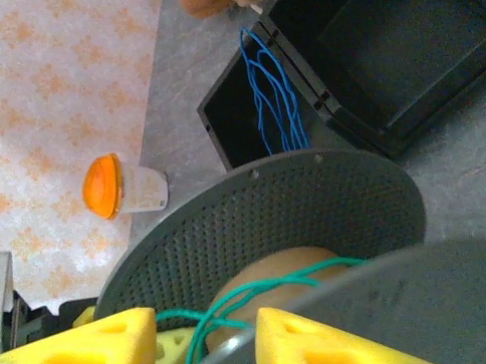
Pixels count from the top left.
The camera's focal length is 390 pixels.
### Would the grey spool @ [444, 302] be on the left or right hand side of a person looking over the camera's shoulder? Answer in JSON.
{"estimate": "right"}

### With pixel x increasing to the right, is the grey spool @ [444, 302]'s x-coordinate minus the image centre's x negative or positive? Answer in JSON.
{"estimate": "positive"}

